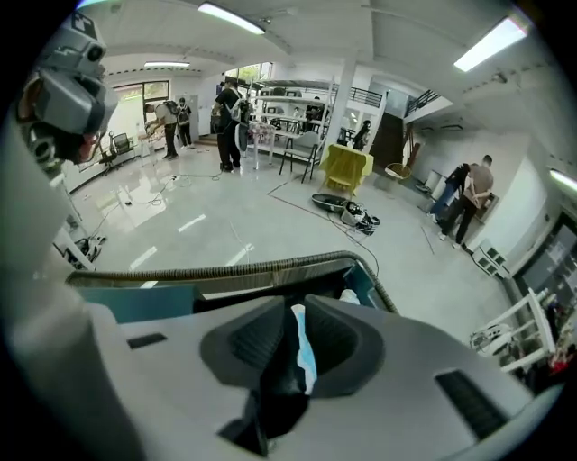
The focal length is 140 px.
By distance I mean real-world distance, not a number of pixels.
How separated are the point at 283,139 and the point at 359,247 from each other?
331.7 centimetres

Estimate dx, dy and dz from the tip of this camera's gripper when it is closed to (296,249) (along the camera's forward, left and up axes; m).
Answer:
(0.991, -0.026, -0.113)

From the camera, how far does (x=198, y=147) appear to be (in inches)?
132.54

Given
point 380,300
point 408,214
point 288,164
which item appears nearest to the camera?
point 380,300

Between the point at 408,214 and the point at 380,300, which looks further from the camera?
the point at 408,214

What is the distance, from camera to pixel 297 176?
7.893 ft

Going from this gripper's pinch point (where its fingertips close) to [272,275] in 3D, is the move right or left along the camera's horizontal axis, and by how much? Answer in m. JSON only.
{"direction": "left", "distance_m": 0.026}

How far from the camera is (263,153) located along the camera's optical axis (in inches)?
129.57

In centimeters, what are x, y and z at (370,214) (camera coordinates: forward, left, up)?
(178.6, -109.7, 21.1)

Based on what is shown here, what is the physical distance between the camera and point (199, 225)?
1110 millimetres

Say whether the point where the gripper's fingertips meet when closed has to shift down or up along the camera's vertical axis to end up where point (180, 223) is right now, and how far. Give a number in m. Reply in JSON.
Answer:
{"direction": "up", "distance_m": 0.108}

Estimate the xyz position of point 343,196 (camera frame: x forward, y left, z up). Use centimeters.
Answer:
(202.7, -78.1, 51.3)

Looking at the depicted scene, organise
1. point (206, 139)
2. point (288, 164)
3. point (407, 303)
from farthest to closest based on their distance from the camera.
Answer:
point (206, 139) > point (288, 164) > point (407, 303)

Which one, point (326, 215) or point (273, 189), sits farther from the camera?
point (273, 189)

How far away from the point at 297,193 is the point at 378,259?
1311 mm

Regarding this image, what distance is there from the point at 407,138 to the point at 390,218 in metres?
4.796

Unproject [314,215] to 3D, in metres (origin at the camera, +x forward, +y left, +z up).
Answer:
(1.514, -0.228, 0.156)

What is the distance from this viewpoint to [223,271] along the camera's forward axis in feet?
0.612

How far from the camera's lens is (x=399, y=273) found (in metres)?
1.061

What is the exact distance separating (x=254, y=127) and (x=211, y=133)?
12.813 ft

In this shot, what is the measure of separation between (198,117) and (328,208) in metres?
5.711

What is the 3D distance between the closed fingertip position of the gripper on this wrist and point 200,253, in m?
1.065

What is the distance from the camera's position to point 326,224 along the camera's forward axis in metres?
1.423

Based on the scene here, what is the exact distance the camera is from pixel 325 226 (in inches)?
55.07

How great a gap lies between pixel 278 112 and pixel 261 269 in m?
3.697

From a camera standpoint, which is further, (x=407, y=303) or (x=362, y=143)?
(x=362, y=143)

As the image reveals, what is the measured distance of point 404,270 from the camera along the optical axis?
109.4 centimetres
